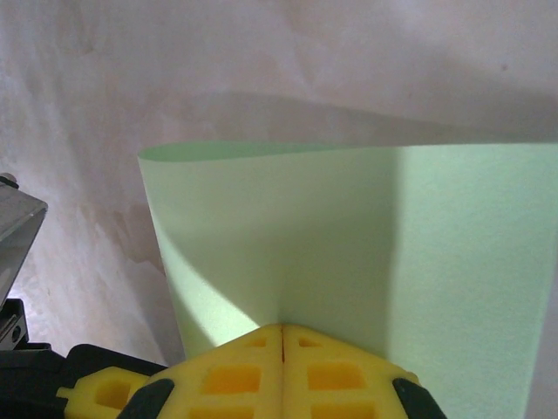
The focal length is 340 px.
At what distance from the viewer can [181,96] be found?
0.341ft

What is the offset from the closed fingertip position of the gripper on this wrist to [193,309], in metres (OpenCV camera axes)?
(-0.029, -0.004, 0.018)

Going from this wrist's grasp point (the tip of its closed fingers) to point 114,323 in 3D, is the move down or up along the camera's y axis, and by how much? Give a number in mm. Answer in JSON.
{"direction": "down", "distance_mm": 21}

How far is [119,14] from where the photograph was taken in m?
0.116

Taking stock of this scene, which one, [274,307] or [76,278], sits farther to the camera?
[76,278]

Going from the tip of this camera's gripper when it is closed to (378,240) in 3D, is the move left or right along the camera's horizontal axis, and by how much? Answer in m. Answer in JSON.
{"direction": "right", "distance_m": 0.020}

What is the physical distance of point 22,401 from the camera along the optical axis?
93 millimetres

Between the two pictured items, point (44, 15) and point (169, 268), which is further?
point (44, 15)

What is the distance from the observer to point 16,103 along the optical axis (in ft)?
0.677

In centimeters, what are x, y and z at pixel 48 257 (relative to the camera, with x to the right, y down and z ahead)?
(-15.3, 3.0, 22.5)

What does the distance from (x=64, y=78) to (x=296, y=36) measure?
132 millimetres

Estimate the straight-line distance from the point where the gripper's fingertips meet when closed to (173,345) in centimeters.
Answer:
6.5

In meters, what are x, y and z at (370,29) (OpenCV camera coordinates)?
(0.017, -0.035, 0.064)

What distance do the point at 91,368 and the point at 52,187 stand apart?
0.412ft

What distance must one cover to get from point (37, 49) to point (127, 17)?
89mm

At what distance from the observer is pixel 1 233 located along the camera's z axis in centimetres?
7.0

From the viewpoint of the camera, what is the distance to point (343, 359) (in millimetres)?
71

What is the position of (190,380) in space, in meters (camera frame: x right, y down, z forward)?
(-0.017, 0.031, 0.064)

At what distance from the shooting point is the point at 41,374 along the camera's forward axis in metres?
0.101

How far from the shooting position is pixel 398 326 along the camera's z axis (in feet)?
0.233

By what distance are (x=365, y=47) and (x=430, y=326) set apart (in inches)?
2.19

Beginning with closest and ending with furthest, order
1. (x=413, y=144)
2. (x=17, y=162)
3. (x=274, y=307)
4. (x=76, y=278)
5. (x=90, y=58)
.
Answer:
(x=413, y=144) → (x=274, y=307) → (x=90, y=58) → (x=76, y=278) → (x=17, y=162)

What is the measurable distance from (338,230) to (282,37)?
4.5 cm

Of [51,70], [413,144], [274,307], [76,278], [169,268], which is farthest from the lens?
[76,278]

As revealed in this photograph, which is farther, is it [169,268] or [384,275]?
[169,268]

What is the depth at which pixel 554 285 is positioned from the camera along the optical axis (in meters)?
0.054

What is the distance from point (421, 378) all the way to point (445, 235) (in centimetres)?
3.2
